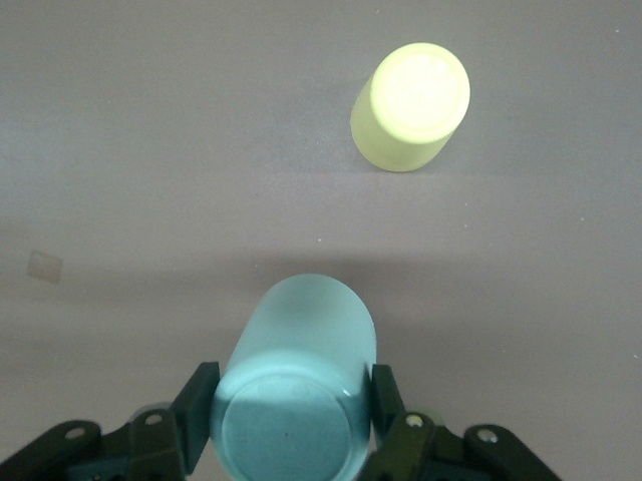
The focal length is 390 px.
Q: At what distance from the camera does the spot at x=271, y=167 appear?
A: 0.310 m
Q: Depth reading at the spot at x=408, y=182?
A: 0.304 m
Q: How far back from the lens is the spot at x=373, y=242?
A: 0.310 m
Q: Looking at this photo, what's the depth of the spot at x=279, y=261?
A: 0.316 m
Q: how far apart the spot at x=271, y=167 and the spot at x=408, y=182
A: 0.109 m
